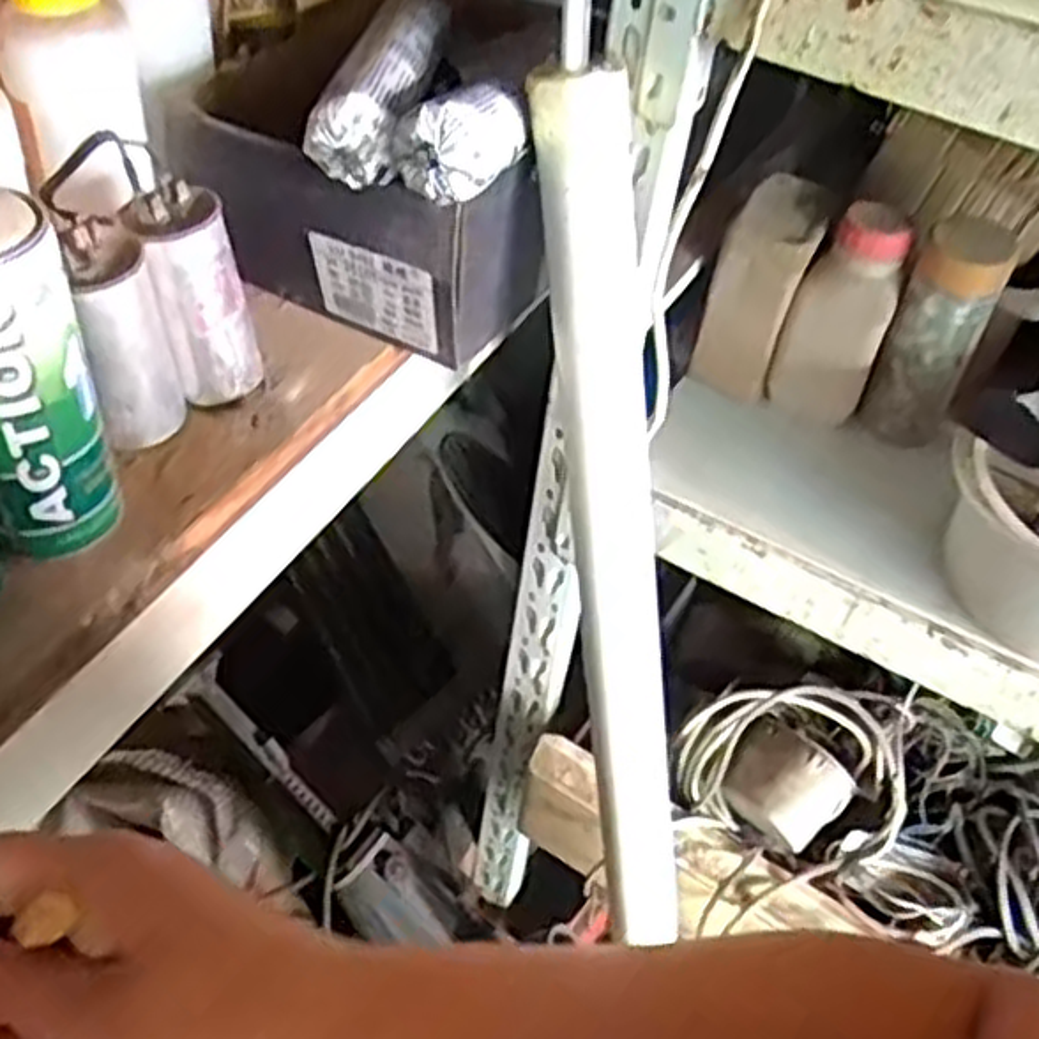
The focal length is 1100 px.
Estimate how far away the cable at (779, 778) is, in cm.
88.8
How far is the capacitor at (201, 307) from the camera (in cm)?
57.0
